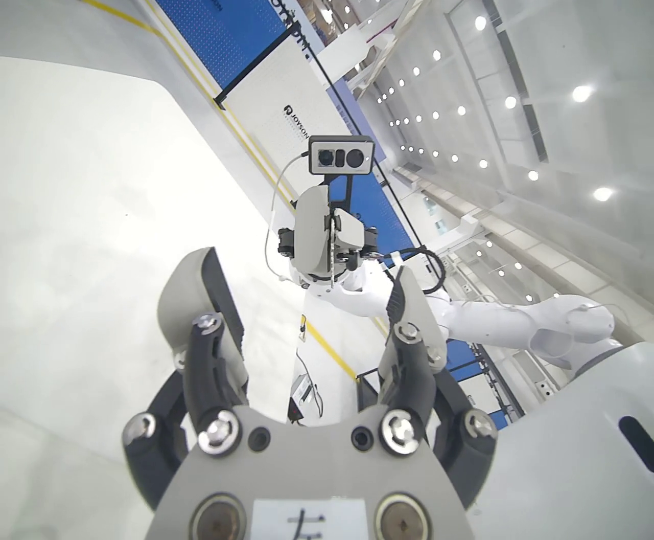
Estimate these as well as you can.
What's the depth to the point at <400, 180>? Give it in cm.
742.3 cm
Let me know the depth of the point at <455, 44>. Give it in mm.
4612 mm
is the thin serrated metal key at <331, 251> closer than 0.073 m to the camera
No
